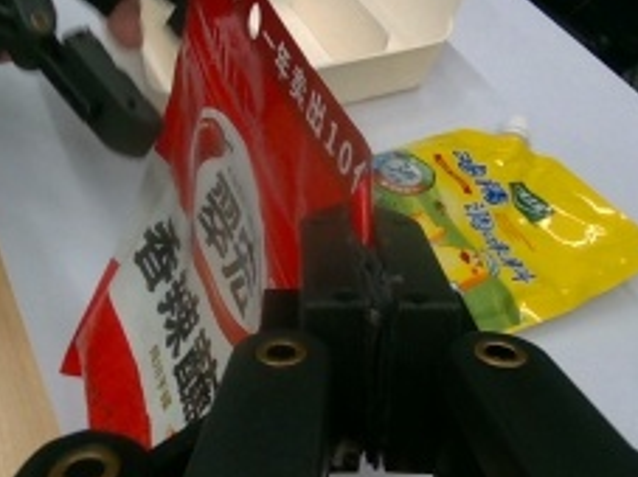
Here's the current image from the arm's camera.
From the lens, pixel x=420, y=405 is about 0.08 meters away.
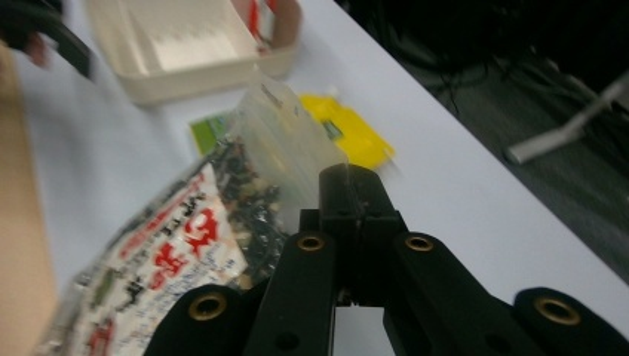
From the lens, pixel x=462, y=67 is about 1.65 meters away.
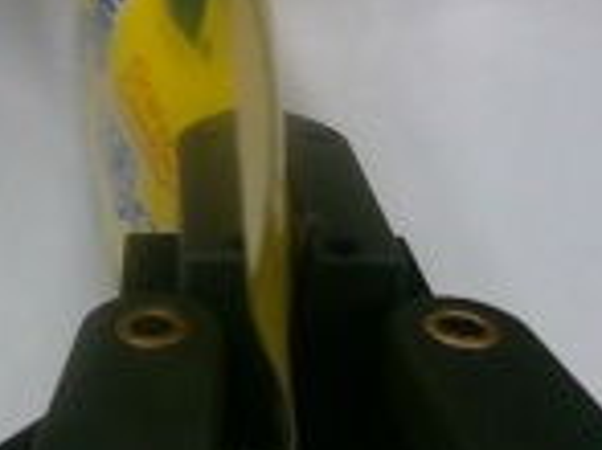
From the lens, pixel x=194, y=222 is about 0.08 meters away.
